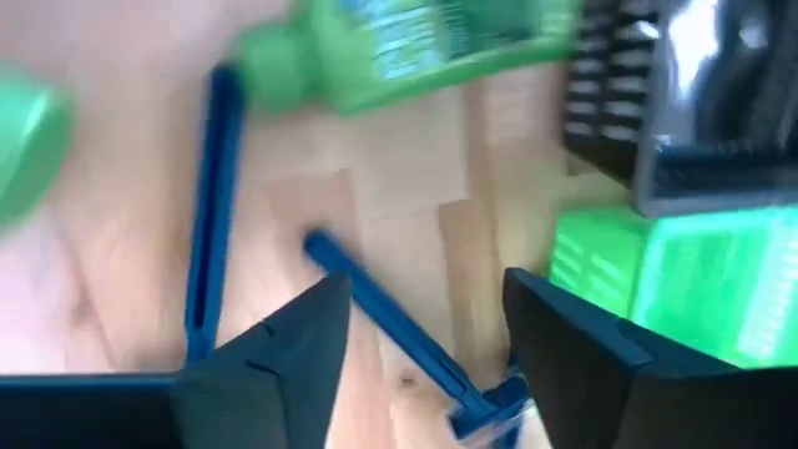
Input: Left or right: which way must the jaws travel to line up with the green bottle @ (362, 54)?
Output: Left, no doubt.
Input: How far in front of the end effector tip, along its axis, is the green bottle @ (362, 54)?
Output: Approximately 0.026 m.
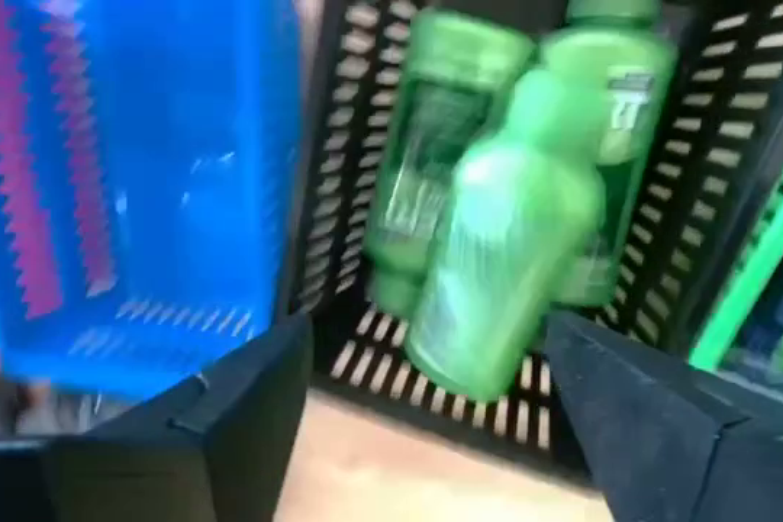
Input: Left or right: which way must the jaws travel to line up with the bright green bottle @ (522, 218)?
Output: Right, no doubt.
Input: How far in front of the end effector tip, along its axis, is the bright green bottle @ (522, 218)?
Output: Approximately 0.023 m.
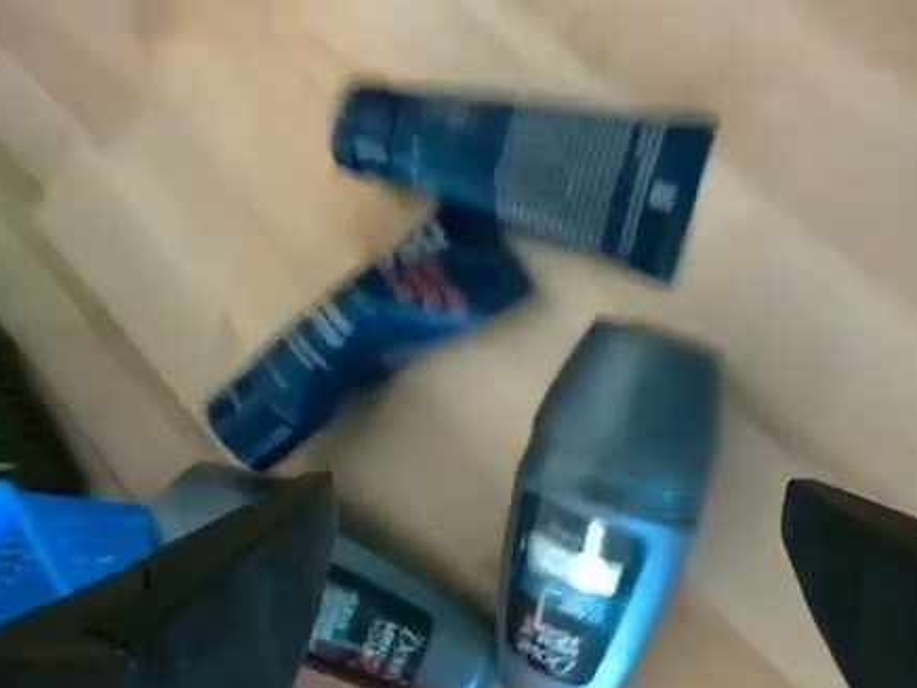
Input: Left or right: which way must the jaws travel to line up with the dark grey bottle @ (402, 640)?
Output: Left, no doubt.
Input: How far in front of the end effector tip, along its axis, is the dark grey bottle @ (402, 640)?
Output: Approximately 0.064 m.
